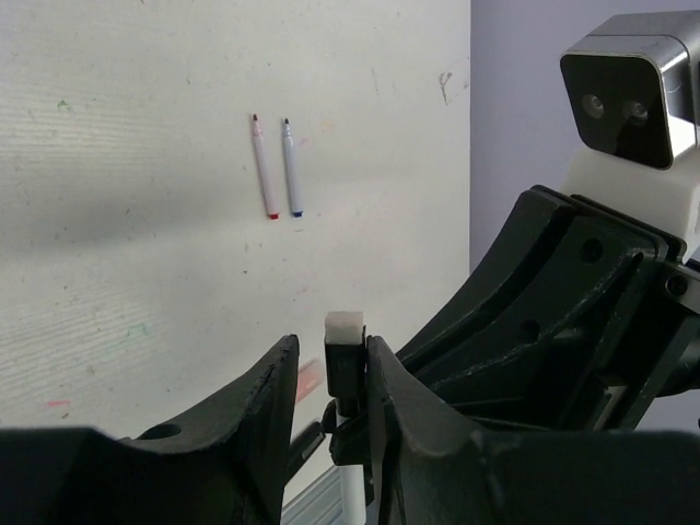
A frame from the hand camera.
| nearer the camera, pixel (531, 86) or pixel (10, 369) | pixel (10, 369) |
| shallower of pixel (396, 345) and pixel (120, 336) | pixel (120, 336) |
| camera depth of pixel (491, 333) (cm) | 14 |
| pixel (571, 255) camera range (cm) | 14 |
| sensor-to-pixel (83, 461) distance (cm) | 3 |
